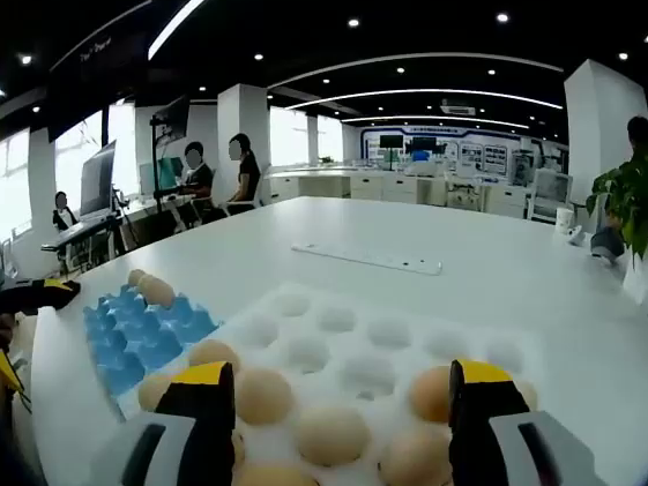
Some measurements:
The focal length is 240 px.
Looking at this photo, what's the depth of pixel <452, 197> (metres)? Depth: 2.520 metres.
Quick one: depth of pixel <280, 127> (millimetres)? That's 5326 millimetres.
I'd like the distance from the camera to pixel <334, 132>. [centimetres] 596.3 centimetres.
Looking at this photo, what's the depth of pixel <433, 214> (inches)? Looks like 28.9 inches.
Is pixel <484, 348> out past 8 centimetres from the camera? Yes
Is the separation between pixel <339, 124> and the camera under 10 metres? Yes
